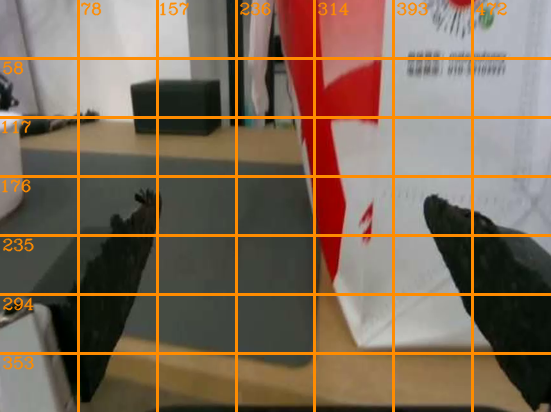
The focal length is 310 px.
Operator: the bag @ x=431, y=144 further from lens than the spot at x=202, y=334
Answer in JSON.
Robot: {"answer": false}
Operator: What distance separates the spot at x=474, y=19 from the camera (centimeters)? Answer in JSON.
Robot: {"answer_cm": 18.0}
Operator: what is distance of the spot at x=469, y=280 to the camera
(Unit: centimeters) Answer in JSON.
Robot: {"answer_cm": 10.0}
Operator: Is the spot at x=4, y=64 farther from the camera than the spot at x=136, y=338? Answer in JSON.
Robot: {"answer": true}
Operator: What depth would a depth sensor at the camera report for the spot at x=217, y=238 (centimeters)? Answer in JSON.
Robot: {"answer_cm": 36.2}
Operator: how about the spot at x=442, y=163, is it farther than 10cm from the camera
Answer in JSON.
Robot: {"answer": true}
